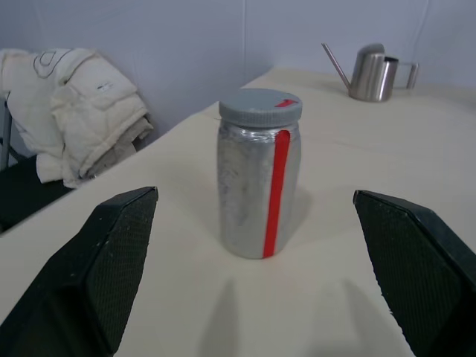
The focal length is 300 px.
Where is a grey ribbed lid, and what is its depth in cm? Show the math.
Position in the image: (253, 108)
Endpoints: (219, 108), (301, 108)
Apparent size = 301 - 219 = 82 px
Physical size: about 4.8 cm
Distance = focal length * physical size / apparent size = 300 * 4.8 / 82 = 17.6 cm
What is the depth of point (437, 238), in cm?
6.6
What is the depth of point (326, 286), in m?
0.180
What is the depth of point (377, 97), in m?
0.517
